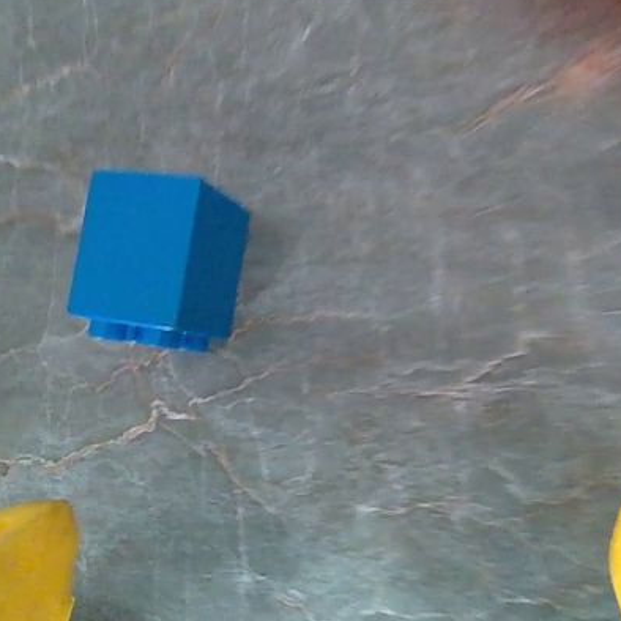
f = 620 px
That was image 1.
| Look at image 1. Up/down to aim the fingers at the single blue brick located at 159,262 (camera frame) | Up |
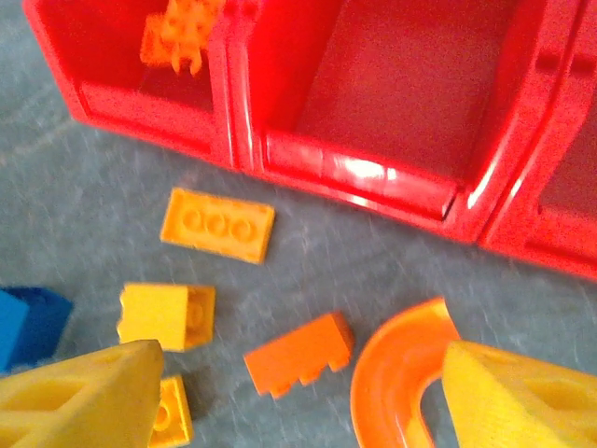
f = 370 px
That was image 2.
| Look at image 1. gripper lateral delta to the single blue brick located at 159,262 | Left: 45 millimeters |
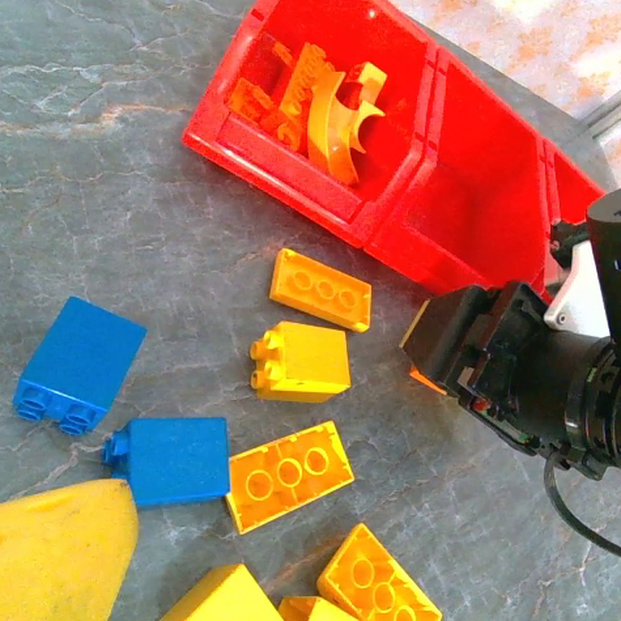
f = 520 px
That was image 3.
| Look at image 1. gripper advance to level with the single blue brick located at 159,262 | 71 millimeters |
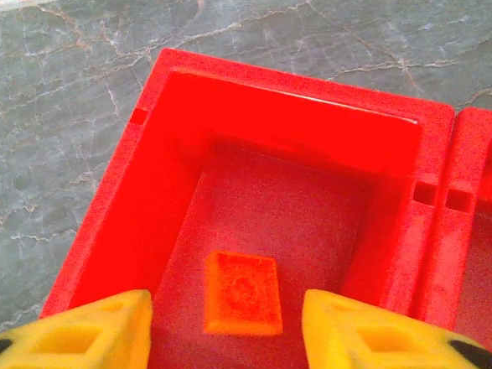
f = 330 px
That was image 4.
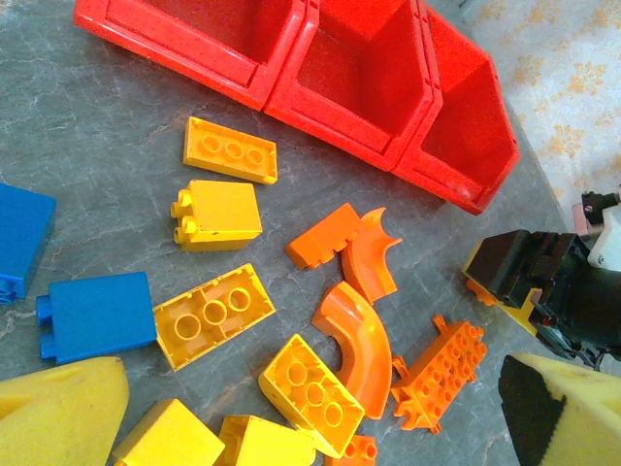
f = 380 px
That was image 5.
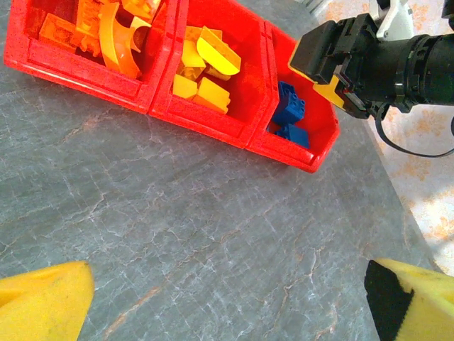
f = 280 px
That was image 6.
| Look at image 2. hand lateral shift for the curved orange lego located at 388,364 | Right: 41 millimeters |
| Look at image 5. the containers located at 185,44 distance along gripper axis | 193 millimeters |
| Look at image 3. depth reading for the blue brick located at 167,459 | 199 millimeters |
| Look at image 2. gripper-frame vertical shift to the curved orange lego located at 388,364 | Down: 65 millimeters |
